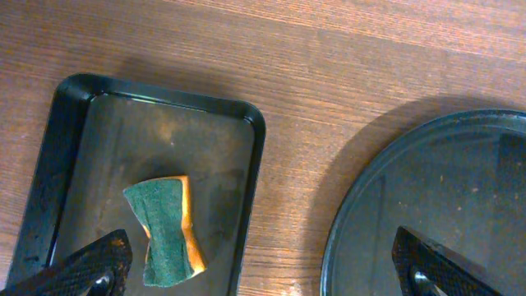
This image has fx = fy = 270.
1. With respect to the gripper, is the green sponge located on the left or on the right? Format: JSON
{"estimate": "left"}
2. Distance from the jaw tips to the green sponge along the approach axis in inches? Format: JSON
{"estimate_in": 4.8}
